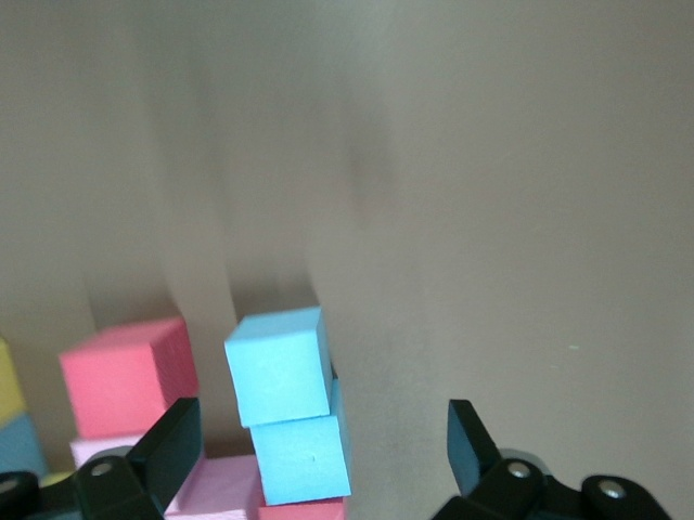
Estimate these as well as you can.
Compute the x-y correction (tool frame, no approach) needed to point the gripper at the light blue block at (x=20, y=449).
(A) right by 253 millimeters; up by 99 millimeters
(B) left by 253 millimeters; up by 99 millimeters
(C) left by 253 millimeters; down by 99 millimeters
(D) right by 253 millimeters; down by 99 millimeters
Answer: (C)
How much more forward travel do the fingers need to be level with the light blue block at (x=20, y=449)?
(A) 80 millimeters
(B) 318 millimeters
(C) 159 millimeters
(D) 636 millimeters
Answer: (C)
